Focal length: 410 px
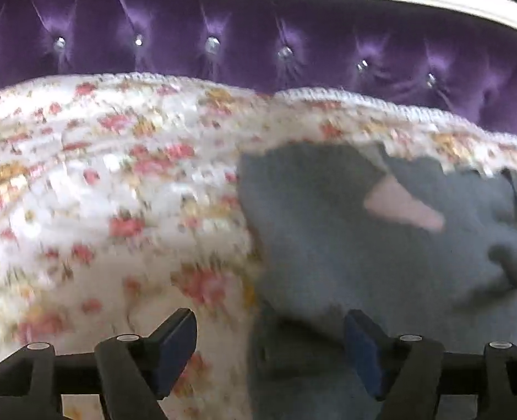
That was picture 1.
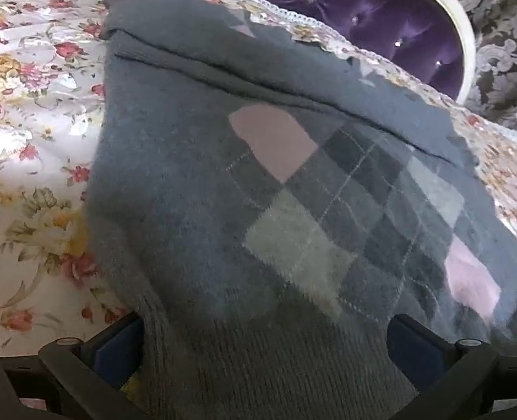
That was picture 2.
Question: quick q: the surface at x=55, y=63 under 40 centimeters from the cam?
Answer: yes

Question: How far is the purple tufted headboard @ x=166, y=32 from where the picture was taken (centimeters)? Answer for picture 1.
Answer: 45.2

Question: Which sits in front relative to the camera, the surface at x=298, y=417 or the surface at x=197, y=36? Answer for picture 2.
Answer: surface at x=298, y=417

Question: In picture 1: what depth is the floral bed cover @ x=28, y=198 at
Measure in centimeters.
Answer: 23.4

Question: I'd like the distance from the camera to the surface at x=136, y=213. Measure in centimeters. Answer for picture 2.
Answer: 17.1

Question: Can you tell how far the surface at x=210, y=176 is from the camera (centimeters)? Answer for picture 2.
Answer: 20.9

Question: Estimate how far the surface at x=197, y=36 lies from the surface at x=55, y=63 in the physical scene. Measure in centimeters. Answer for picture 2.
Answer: 14.2

